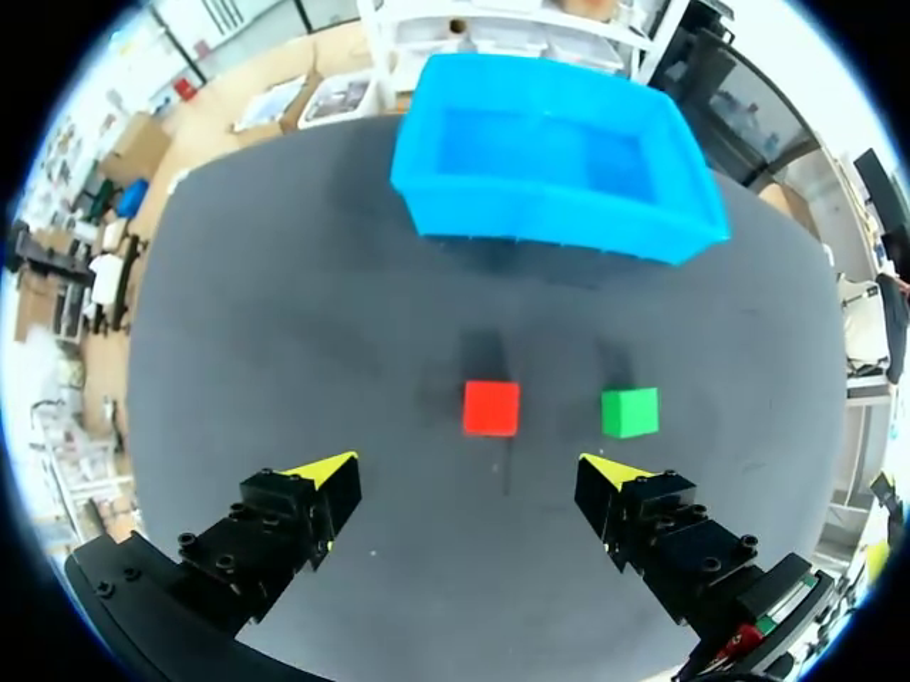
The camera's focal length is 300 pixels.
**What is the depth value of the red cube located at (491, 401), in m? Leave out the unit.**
0.168

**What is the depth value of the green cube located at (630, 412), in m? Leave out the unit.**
0.167

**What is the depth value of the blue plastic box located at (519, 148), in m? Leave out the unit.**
0.221

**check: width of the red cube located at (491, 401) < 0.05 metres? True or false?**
True

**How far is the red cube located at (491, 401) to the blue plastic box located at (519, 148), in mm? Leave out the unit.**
217

